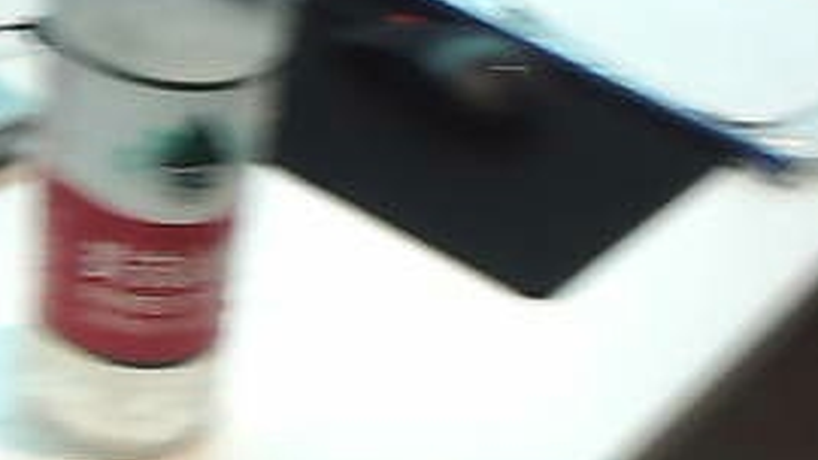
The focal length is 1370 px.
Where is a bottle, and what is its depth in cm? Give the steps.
Pixel: (146, 92)
Edges: (46, 54), (279, 71)
Size in pixels = √((279 − 46)² + (71 − 54)²) = 234 px
Real size ≈ 6.1 cm
Distance from the camera = focal length × real size ÷ size in pixels = 1370 × 6.1 ÷ 234 = 35.7 cm
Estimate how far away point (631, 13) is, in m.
0.76
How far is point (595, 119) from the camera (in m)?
0.66
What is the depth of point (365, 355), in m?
0.48
